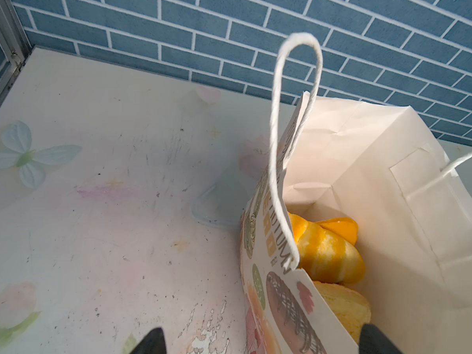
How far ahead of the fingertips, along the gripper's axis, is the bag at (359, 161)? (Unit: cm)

21.1 cm

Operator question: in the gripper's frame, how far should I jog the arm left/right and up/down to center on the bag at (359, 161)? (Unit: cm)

right by 11.2 cm, down by 2.3 cm

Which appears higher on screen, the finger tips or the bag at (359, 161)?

the bag at (359, 161)

